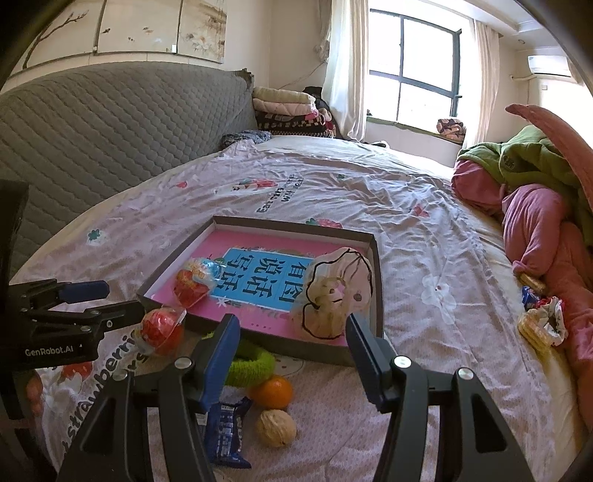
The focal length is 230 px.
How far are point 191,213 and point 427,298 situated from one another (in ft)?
1.61

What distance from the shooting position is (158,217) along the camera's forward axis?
458mm

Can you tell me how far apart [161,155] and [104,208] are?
0.42 meters

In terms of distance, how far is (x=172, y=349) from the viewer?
194mm

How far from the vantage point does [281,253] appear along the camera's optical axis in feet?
1.22

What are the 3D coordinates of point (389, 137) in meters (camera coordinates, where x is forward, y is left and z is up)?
(2.286, -1.147, 1.471)

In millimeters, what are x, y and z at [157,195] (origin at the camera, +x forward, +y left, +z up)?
(566, 404, 190)

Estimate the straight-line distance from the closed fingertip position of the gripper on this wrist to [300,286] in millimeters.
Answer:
180

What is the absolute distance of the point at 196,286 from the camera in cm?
25.7

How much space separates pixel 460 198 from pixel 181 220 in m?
0.92

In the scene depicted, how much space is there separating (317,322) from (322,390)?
0.236ft

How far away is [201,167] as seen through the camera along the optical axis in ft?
2.43

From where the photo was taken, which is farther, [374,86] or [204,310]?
[374,86]

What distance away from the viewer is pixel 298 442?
0.480 ft

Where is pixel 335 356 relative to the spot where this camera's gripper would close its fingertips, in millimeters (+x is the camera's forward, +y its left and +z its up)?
(81, -40, -60)

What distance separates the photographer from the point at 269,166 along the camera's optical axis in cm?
76.8

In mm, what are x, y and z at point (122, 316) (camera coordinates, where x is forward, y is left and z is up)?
(128, 126, -42)

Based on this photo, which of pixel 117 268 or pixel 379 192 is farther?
pixel 379 192

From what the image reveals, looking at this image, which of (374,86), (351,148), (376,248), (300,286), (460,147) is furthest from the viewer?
(374,86)

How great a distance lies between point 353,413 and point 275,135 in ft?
6.07

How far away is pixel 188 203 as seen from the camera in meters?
0.51

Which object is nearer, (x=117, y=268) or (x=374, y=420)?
(x=374, y=420)

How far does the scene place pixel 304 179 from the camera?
0.66 meters

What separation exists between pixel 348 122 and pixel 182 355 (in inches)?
102.67

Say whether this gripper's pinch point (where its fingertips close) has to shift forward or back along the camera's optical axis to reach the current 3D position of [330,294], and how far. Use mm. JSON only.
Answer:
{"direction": "forward", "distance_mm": 125}

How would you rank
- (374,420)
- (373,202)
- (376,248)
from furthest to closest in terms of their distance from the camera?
(373,202) → (376,248) → (374,420)

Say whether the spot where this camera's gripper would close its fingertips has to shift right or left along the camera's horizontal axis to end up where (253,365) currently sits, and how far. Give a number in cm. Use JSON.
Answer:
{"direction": "left", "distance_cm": 3.3}
